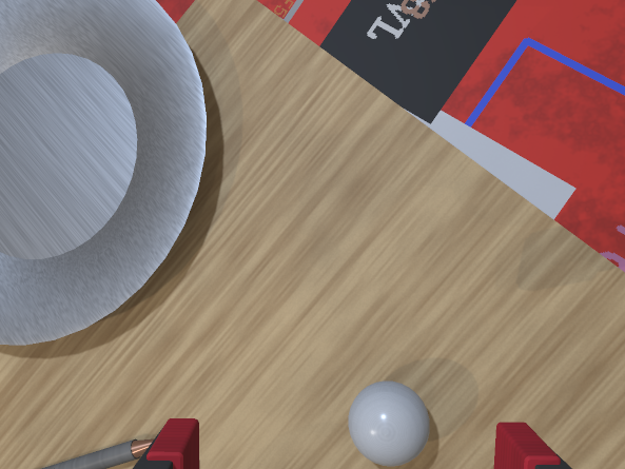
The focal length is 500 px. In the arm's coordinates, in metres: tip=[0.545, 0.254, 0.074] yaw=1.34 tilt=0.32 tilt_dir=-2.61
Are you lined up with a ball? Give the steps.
Ball: at (389, 423)
Spot straight below the gripper: (373, 399)
Error right in the picture: about 0.005 m
Error up in the picture: about -0.006 m
Picture right, in the arm's axes = (cos(yaw), sin(yaw)) = (cos(1.34), sin(1.34)) = (0.229, 0.973)
Picture up, in the arm's axes = (-sin(yaw), cos(yaw)) = (-0.973, 0.229)
Move = error right * picture right + error up * picture up = 0.005 * (0.229, 0.973) + (-0.006) * (-0.973, 0.229) = (0.007, 0.003) m
New position = tip + move = (0.545, 0.254) + (0.007, 0.003) = (0.552, 0.257) m
Distance to move = sqrt(0.007^2 + 0.003^2) = 0.008 m
Lined up (within 0.02 m)? 0.008 < 0.02, so yes
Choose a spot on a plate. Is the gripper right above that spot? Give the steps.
Plate: at (76, 157)
Spot straight below the gripper: (373, 399)
Error right in the picture: about -0.142 m
Error up in the picture: about 0.100 m
Picture right, in the arm's axes = (cos(yaw), sin(yaw)) = (cos(1.34), sin(1.34)) = (0.229, 0.973)
Picture up, in the arm's axes = (-sin(yaw), cos(yaw)) = (-0.973, 0.229)
Move = error right * picture right + error up * picture up = -0.142 * (0.229, 0.973) + 0.100 * (-0.973, 0.229) = (-0.130, -0.115) m
New position = tip + move = (0.545, 0.254) + (-0.130, -0.115) = (0.415, 0.139) m
Distance to move = sqrt((-0.130)^2 + (-0.115)^2) = 0.174 m
Lined up (within 0.02 m)? 0.174 >= 0.02, so no
